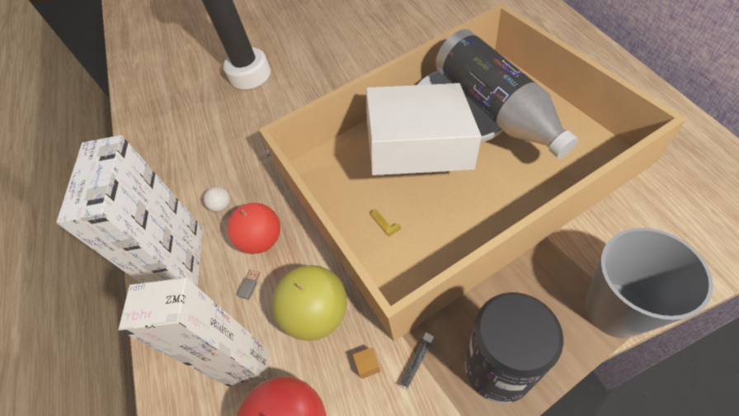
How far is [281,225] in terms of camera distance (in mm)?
557

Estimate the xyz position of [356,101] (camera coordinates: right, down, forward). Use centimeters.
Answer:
(-1.8, -14.8, 60.1)

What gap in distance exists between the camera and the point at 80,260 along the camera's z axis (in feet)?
2.779

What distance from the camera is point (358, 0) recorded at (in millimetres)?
816

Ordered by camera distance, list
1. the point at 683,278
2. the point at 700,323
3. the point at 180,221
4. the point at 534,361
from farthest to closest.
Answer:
the point at 700,323 → the point at 180,221 → the point at 683,278 → the point at 534,361

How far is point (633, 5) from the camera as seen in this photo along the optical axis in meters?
0.652

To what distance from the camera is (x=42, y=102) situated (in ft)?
3.111

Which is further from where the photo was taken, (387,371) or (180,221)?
(180,221)

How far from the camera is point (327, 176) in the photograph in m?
0.589

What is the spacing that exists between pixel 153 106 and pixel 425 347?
1.931ft

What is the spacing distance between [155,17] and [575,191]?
2.796 feet

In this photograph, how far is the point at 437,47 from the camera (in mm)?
614

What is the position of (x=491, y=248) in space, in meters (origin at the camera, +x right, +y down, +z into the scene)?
(0.119, 0.039, 0.423)

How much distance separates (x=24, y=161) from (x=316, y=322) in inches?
28.62

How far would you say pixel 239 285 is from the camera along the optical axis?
0.518 m

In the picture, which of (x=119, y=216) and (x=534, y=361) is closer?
(x=534, y=361)

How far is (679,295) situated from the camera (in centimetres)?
39.4

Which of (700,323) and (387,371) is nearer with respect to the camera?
(387,371)

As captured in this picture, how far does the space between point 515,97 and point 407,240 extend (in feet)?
0.675

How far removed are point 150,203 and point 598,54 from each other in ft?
2.151

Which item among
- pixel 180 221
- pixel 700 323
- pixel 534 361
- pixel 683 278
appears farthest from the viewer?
pixel 700 323

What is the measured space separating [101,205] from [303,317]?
20.4 centimetres

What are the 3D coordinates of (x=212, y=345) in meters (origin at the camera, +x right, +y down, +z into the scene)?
(-0.123, 0.107, 0.337)
